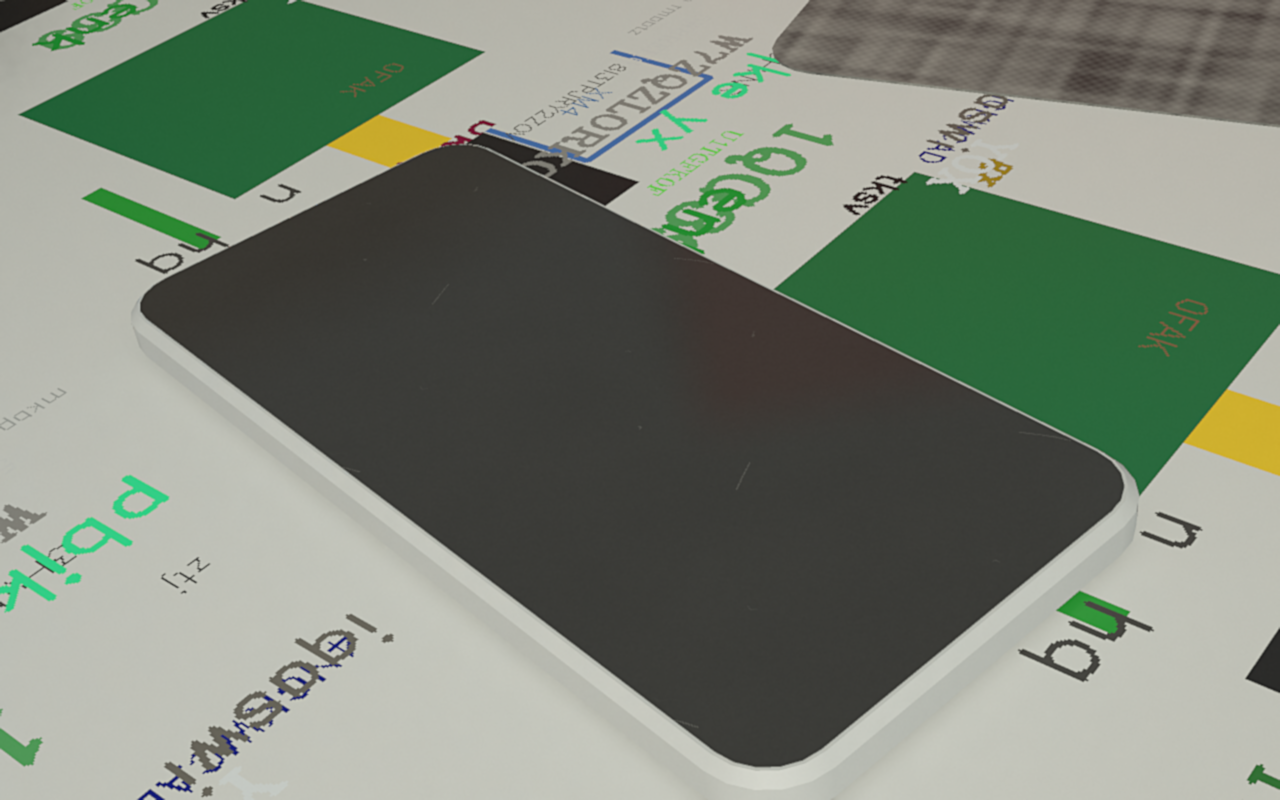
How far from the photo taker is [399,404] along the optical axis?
0.254 metres

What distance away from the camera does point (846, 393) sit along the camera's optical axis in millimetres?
245

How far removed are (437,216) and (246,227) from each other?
0.044m

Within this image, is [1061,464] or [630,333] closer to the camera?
[1061,464]

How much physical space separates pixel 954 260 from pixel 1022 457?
0.064 m

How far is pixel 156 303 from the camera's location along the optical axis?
285 millimetres

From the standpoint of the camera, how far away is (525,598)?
218 millimetres

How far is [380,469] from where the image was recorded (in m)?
0.242

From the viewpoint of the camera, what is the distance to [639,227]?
0.946 feet

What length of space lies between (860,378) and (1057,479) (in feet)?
0.116

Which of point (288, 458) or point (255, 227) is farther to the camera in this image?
point (255, 227)

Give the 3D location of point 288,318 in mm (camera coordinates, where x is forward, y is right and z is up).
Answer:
(277, -58, 13)

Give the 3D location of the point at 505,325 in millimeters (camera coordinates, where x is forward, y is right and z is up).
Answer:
(269, -21, 12)

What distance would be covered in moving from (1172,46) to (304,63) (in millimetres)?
186

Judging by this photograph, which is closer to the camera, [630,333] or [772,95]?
[630,333]

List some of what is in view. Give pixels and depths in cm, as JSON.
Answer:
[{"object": "phone", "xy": [645, 464], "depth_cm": 23.7}]

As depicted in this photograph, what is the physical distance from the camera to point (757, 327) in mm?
261

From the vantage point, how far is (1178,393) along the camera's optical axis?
0.251 meters
